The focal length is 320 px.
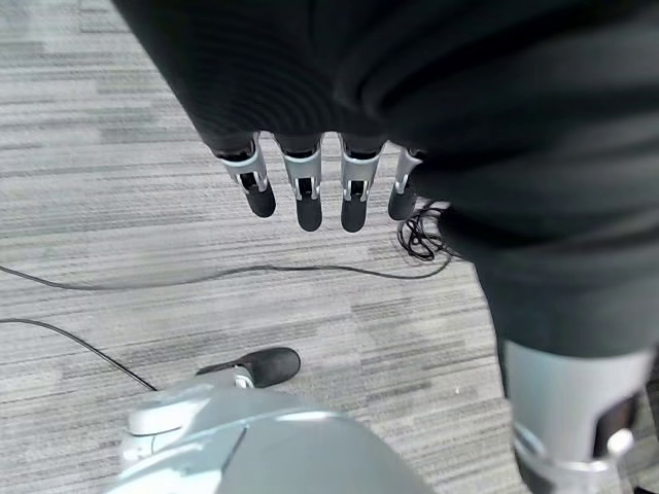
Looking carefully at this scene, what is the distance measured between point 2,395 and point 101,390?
150 millimetres

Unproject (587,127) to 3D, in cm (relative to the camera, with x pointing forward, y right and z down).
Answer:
(4.5, 3.5, -2.0)

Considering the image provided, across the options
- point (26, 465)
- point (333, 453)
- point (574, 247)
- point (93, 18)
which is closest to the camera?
point (574, 247)

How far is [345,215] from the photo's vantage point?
18.9 cm

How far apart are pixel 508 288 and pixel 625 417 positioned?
0.128 feet

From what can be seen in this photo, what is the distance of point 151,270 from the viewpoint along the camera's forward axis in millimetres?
594

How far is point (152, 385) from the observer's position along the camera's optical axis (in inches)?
21.98

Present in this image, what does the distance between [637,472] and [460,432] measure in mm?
481

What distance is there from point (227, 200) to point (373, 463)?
573mm

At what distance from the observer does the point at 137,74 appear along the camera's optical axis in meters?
0.656

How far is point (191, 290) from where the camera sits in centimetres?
59.9

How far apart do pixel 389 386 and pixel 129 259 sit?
54.5 cm

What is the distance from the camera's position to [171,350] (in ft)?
1.882

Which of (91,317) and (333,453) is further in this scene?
(91,317)

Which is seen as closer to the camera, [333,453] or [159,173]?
[333,453]

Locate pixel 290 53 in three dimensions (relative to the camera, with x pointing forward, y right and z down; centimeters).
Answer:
(6.0, -0.8, -4.0)

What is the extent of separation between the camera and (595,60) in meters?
0.041

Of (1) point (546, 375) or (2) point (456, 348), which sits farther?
(2) point (456, 348)

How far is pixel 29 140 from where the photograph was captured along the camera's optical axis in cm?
60.6

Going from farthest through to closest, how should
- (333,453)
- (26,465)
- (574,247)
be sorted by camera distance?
(26,465), (333,453), (574,247)

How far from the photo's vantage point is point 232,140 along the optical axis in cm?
9.5

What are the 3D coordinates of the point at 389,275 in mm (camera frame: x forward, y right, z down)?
(676, 115, 17)

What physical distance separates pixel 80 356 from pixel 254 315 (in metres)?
0.291
